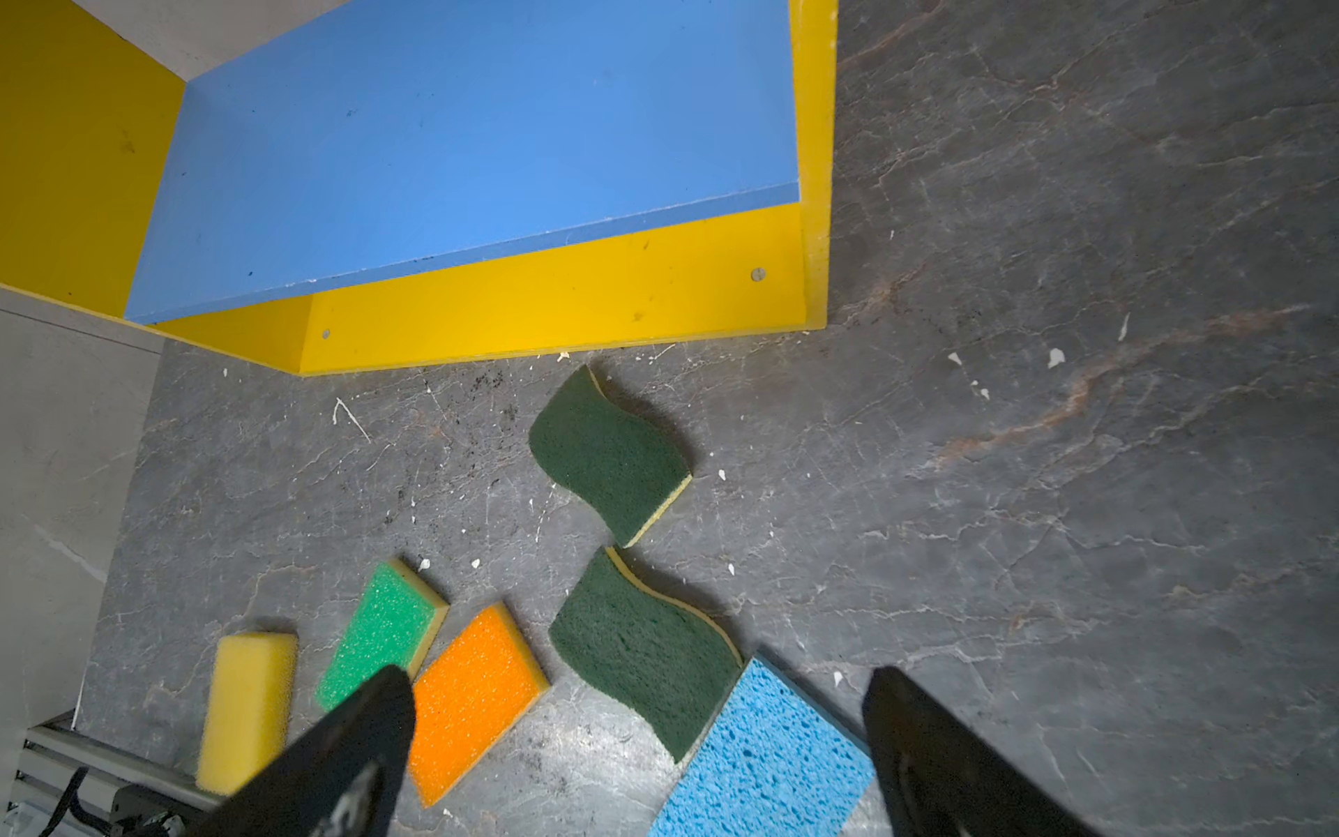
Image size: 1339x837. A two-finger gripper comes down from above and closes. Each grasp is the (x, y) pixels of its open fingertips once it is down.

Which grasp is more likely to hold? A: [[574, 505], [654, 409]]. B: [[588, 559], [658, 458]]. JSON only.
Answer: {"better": "A", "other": "finger_hits_object"}

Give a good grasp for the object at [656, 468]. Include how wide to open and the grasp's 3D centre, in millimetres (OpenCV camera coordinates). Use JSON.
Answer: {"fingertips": [[574, 507], [649, 402]], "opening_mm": 90, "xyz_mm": [-20, 25, 338]}

